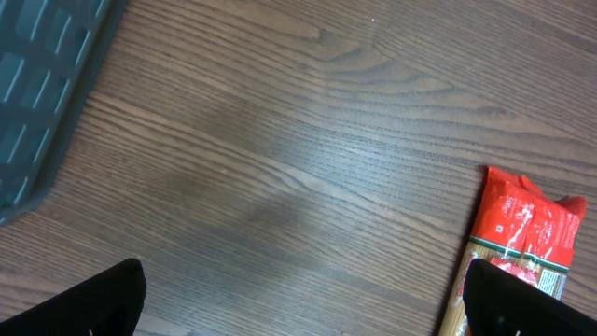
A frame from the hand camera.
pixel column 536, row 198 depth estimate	25cm
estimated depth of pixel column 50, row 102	20cm
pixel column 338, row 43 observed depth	27cm
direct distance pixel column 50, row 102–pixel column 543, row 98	40cm
